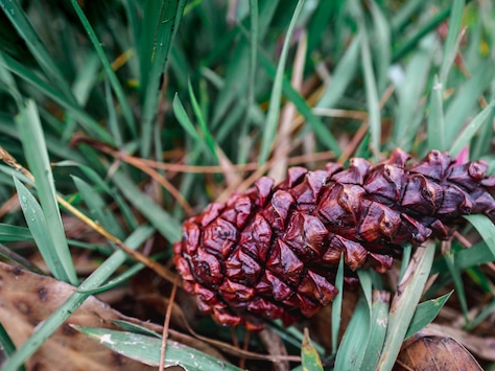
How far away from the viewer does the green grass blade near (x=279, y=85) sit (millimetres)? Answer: 232
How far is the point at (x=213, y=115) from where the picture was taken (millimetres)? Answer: 268
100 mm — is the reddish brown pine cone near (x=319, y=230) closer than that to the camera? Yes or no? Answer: No
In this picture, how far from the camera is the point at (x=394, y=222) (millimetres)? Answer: 192
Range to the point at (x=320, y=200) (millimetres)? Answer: 201
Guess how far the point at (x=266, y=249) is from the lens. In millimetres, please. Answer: 200
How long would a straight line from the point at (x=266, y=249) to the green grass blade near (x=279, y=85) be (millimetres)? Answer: 65
